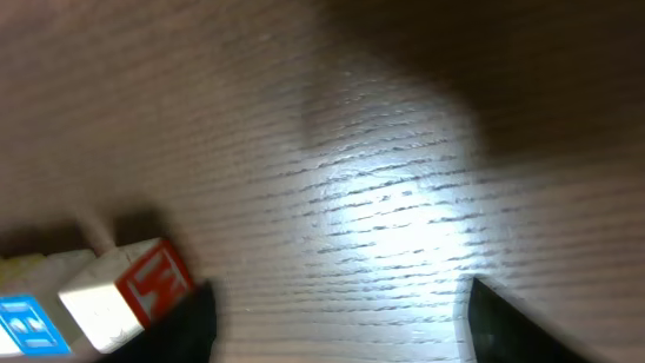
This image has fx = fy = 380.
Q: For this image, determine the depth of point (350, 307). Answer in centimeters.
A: ~15.3 centimeters
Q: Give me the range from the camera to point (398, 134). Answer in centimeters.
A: ~11.8 centimeters
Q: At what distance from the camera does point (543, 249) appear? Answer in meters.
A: ~0.122 meters
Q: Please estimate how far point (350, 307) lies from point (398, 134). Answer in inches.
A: ~2.9 inches
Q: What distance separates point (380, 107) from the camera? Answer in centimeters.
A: ~11.6 centimeters
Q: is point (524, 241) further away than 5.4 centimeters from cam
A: yes
